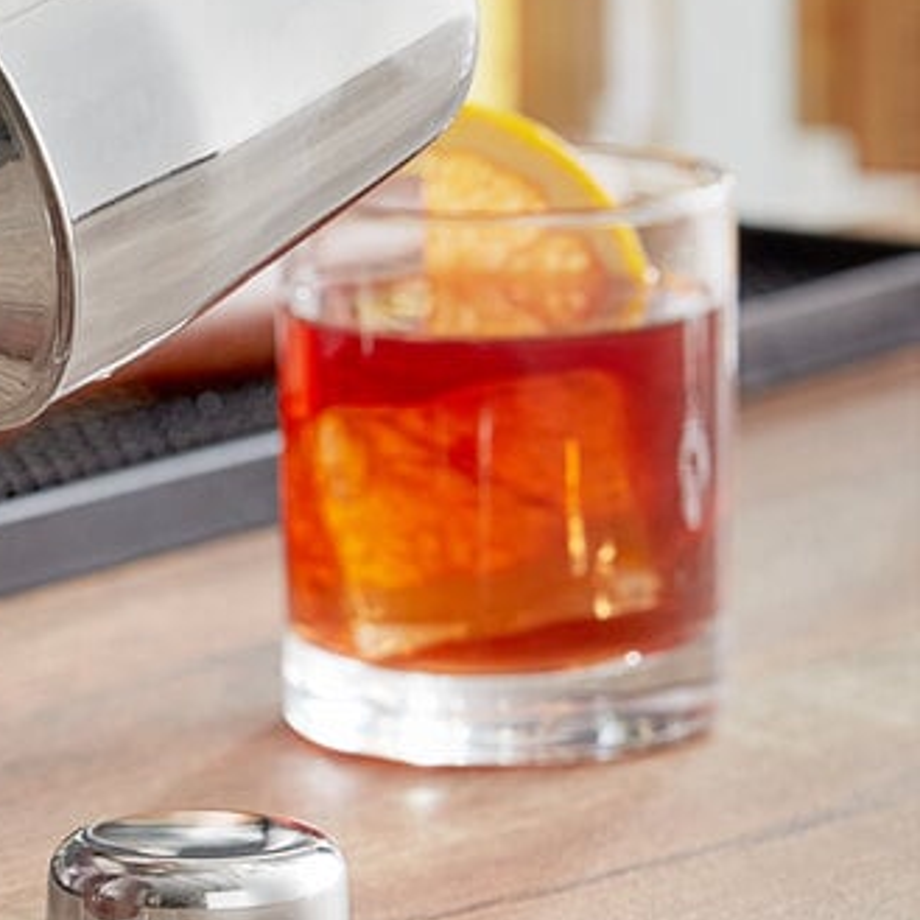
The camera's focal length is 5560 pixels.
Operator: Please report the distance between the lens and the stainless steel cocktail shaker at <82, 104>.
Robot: It's about 31.2 inches away.
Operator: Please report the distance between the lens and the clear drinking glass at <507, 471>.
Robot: It's about 39.0 inches away.
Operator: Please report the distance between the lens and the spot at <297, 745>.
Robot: It's about 39.8 inches away.
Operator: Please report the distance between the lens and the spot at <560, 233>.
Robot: It's about 39.5 inches away.
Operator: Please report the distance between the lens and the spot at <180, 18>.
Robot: It's about 32.0 inches away.
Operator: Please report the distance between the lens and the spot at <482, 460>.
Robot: It's about 39.0 inches away.
